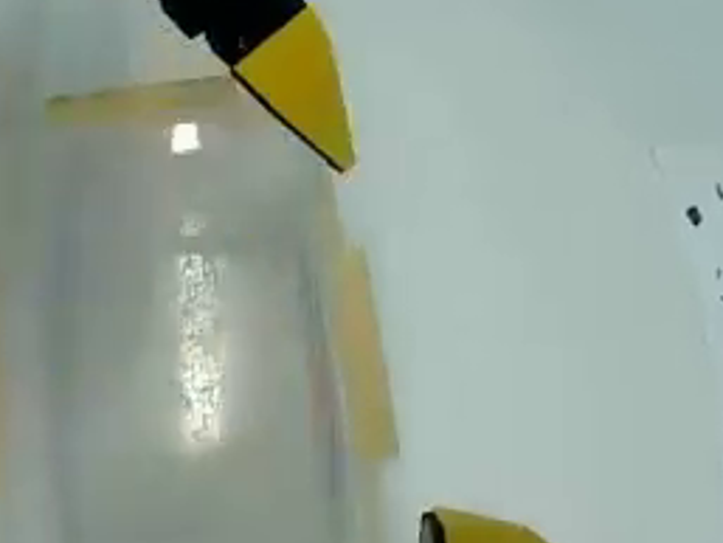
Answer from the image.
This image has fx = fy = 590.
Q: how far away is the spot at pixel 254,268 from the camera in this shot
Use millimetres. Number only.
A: 235
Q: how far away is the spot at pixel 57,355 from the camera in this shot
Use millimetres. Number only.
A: 206
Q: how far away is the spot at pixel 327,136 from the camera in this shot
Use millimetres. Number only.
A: 133
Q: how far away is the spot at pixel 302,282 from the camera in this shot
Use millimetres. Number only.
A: 238
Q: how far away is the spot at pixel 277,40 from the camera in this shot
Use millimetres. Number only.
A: 110
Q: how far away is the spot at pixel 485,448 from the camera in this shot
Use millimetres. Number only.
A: 232
